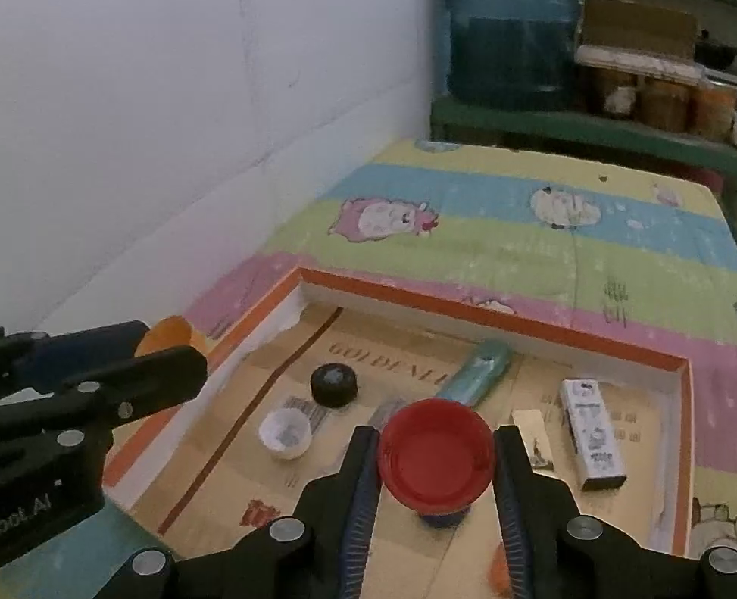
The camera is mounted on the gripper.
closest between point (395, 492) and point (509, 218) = Point (395, 492).
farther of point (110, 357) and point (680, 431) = Point (680, 431).
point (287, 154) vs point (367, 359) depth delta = 17.9 cm.
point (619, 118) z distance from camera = 75.8 cm.
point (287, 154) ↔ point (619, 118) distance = 64.9 cm.
